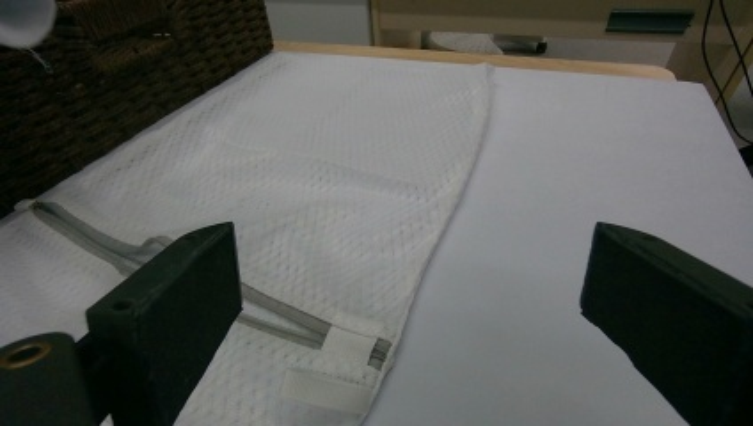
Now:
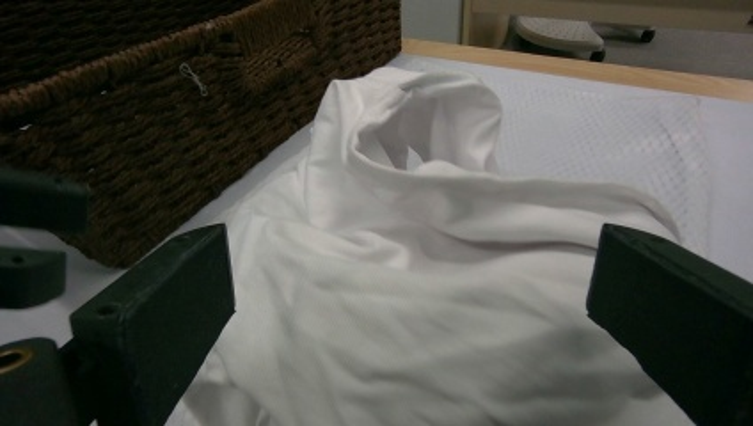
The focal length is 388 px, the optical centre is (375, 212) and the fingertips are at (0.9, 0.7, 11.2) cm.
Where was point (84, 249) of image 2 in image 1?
out of view
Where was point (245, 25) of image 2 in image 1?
[87, 11]
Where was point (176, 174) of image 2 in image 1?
[27, 146]
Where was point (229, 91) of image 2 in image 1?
[79, 71]
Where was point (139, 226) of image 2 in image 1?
out of view
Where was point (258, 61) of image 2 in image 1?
[110, 47]
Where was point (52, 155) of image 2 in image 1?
out of view
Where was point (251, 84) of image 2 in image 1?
[102, 65]
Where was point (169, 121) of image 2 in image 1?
[13, 95]
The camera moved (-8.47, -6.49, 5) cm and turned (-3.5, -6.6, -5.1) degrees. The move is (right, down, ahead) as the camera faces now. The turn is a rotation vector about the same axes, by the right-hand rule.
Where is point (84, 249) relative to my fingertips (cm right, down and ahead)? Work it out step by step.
In image 1: out of view, so can't triangulate
Depth ~ 24.9 cm
Right of the camera ~ -18.9 cm
Down from the camera ~ 2.4 cm
From the fingertips = (right, down, depth) - fingertips = (-18.9, 2.4, 24.9) - (0.9, 0.7, 11.2) = (-19.8, 1.7, 13.7) cm
Between the fingers? no
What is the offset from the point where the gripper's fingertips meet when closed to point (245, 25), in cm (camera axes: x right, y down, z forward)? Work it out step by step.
In image 1: (87, 11)
Lens distortion: small
Corrected for the turn = (87, 11) rotated by (3.5, 6.6, 5.1) degrees = (161, -26)
Shift in x = 161 - 245 = -84 px
Pixels from centre = 161 - 375 = -214 px
Depth = (focal length * move right - pixels from centre * move ahead) / shift = (388 * (-8.47) - (-214) * 5) / (-84) = (-3286.36 - (-1070)) / (-84) = -2216.36 / (-84) = 26.4 cm
Right of the camera ~ -8.9 cm
Down from the camera ~ -12.9 cm
From the fingertips = (right, down, depth) - fingertips = (-8.9, -12.9, 26.4) - (0.9, 0.7, 11.2) = (-9.8, -13.6, 15.2) cm
Between the fingers? no
